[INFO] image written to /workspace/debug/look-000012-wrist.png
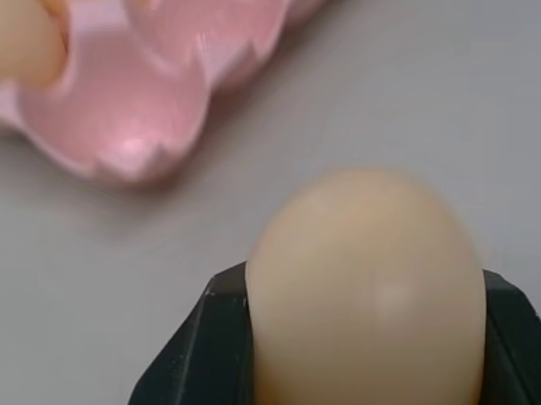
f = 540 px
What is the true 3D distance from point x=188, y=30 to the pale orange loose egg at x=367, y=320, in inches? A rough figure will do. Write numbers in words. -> Six inches
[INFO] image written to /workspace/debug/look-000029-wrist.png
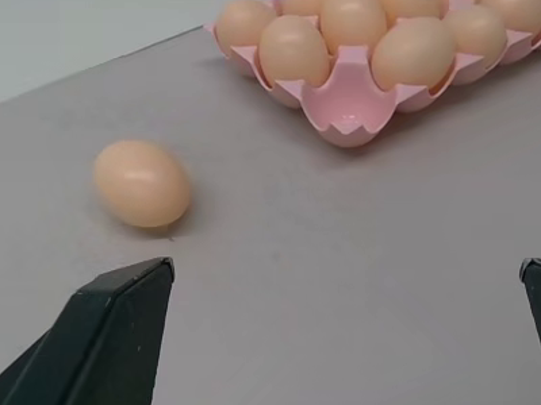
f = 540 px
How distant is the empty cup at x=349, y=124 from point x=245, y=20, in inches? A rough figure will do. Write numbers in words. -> Three inches
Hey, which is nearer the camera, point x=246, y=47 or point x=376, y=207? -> Point x=376, y=207
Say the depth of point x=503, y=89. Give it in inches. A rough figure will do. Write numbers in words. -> Thirteen inches
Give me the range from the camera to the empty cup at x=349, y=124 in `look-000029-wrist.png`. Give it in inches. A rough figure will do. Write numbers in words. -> Twelve inches
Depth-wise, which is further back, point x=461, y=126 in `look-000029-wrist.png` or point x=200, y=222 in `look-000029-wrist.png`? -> Point x=461, y=126 in `look-000029-wrist.png`
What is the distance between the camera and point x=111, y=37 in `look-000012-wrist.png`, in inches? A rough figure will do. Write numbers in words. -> Six inches
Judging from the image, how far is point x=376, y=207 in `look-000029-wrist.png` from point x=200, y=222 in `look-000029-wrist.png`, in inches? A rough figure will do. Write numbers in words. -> Three inches
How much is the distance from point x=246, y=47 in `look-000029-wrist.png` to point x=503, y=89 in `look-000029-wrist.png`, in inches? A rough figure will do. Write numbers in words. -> Six inches
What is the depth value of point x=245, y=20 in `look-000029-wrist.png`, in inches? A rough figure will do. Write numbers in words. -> Twelve inches
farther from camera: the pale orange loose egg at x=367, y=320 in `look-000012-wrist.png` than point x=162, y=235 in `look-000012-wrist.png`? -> No
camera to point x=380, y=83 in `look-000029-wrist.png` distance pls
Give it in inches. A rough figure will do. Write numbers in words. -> Twelve inches
